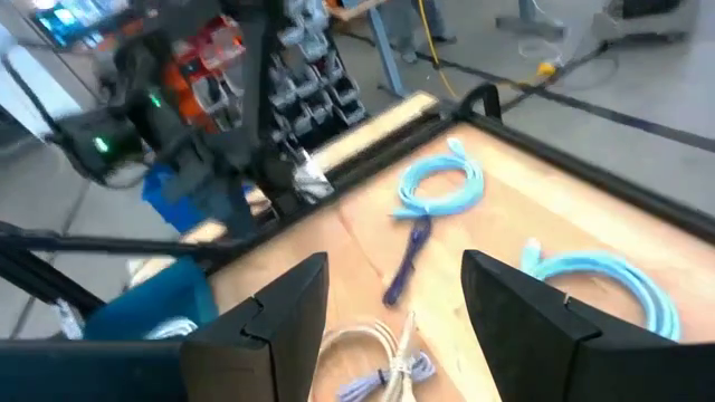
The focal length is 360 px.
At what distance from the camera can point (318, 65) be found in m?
2.196

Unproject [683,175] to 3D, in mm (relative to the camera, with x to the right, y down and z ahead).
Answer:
(1322, -113, 1455)

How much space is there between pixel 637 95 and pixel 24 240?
2.478 metres

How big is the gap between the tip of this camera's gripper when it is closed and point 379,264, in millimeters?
415

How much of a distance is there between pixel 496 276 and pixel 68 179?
537.8 centimetres

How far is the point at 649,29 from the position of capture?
2.103 meters

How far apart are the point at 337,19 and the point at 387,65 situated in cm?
59.9

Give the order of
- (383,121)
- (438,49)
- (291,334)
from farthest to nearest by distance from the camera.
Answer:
(438,49) → (383,121) → (291,334)

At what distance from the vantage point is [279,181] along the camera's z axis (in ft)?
1.987

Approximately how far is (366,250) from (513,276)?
0.465m

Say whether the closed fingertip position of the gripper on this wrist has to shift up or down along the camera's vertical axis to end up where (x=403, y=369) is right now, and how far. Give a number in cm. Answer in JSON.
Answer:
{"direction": "down", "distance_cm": 14.8}

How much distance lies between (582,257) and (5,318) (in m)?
3.431

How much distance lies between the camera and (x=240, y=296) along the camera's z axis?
573 mm

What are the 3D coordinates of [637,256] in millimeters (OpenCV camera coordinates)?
(306, 58, 392)

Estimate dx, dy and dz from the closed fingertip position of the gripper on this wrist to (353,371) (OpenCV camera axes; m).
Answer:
(-0.017, 0.175, 0.305)

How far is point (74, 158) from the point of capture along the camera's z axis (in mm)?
380

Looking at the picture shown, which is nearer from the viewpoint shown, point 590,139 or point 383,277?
point 383,277

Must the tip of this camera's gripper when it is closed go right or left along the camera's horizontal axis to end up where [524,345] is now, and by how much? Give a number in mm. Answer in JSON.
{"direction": "right", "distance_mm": 23}

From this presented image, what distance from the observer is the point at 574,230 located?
17.41 inches

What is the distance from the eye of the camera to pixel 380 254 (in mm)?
532

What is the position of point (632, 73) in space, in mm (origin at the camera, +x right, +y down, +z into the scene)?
(1568, -746, 2041)

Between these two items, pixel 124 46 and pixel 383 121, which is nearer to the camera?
pixel 124 46

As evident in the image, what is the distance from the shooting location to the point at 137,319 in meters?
0.587

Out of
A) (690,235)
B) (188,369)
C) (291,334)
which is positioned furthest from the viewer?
(690,235)

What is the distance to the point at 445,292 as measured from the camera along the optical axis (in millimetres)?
447

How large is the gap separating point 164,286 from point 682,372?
0.663 meters

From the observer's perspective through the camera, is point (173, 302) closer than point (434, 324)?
No
